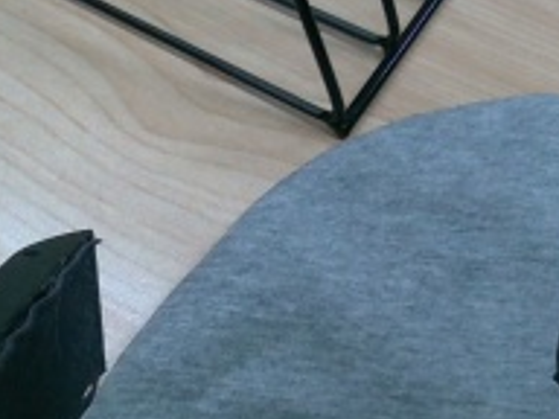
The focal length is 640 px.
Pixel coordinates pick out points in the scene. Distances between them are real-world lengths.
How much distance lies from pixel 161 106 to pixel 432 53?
83 mm

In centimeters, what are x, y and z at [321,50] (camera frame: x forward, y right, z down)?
(16.8, 1.1, -4.2)

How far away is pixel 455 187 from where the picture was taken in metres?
0.16

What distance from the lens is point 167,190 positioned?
0.17 metres

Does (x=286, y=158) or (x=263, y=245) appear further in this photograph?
(x=286, y=158)

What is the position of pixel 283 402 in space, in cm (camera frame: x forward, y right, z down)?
(13.4, 0.1, 4.1)

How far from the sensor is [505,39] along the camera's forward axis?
7.76 inches

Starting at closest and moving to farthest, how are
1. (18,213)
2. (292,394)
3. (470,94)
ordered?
(292,394) < (18,213) < (470,94)

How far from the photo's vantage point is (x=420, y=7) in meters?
0.20

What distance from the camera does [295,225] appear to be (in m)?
0.15

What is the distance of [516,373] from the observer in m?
0.14

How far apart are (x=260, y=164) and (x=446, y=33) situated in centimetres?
7.6

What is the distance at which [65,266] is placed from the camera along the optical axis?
0.273 ft

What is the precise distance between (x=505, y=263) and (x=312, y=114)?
6.5cm

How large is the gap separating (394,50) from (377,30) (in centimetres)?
1.1

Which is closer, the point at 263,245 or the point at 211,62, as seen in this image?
the point at 263,245

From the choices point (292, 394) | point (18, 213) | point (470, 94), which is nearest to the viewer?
point (292, 394)

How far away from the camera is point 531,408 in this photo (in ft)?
0.45

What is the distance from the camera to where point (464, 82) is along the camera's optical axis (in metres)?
0.19

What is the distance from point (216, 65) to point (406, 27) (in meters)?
0.06

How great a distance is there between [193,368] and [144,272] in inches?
1.23

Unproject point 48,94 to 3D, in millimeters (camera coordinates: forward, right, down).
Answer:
(182, -66, -33)
